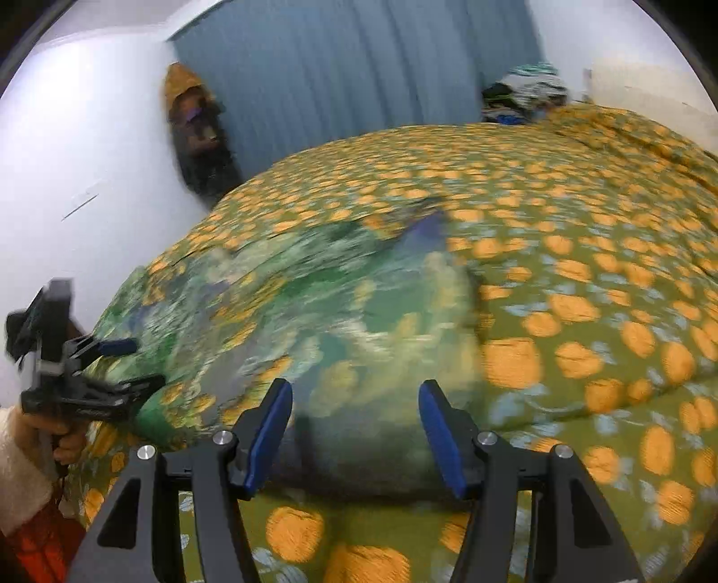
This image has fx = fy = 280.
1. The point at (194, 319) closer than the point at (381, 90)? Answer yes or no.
yes
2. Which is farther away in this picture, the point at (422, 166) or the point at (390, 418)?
the point at (422, 166)
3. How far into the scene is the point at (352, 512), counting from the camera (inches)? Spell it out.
five inches
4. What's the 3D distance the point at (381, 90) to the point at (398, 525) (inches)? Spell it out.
ninety-seven inches
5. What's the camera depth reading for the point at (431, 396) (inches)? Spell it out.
four inches
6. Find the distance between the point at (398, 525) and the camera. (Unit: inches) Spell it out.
five inches
